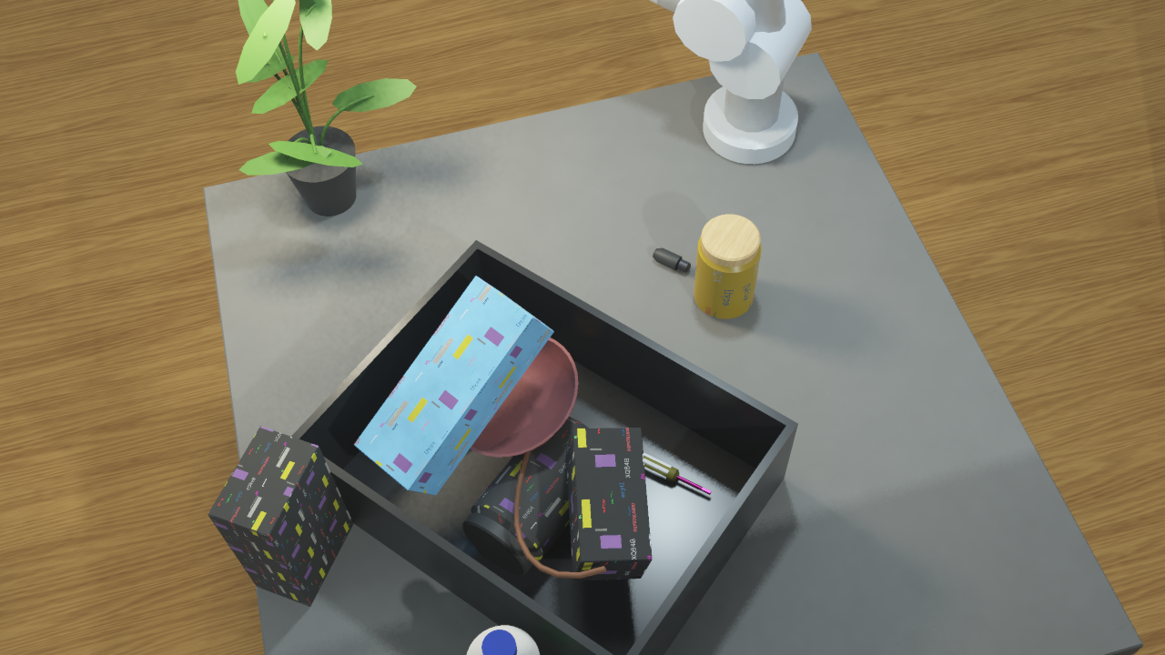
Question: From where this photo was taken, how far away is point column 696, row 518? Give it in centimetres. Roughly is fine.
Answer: 125 centimeters.

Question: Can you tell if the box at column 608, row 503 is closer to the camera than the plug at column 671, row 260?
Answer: Yes.

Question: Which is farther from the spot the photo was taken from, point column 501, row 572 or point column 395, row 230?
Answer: Point column 395, row 230.

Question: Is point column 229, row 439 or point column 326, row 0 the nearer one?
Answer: Point column 326, row 0.

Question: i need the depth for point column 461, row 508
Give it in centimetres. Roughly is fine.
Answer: 126 centimeters.

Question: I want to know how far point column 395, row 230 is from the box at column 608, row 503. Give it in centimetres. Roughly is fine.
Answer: 53 centimeters.

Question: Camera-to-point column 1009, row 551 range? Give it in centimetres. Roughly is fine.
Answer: 122 centimeters.

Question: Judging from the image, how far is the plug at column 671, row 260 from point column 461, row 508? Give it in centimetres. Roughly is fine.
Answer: 39 centimeters.

